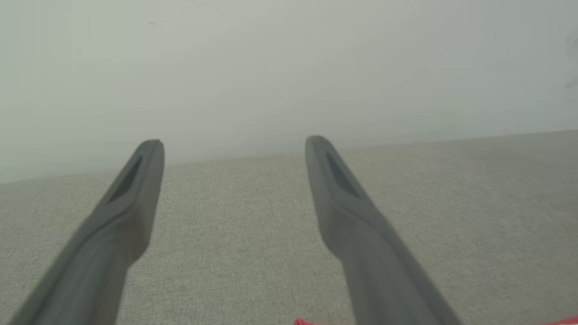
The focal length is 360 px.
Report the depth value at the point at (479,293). approximately 294 mm
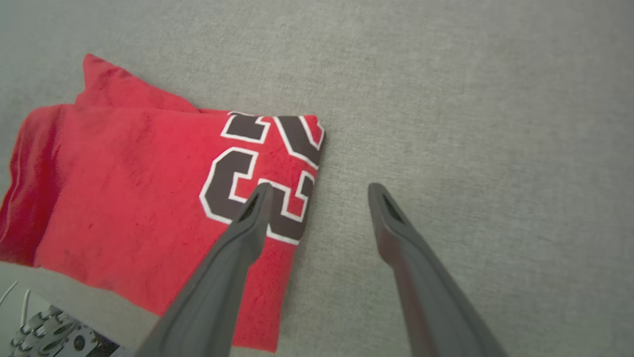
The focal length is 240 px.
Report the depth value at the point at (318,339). approximately 155 mm
